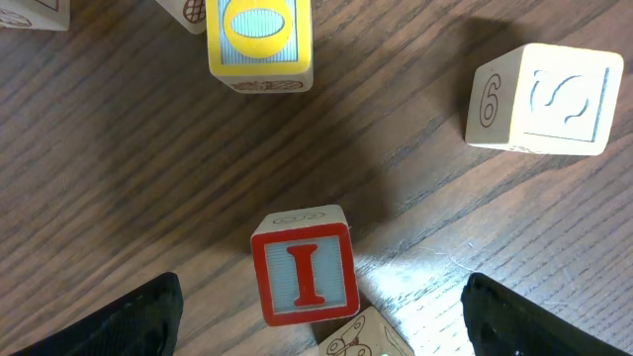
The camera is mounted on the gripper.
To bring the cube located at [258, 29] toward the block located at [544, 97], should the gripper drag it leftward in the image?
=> No
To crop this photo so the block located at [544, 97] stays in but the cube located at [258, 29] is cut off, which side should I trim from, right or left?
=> Left
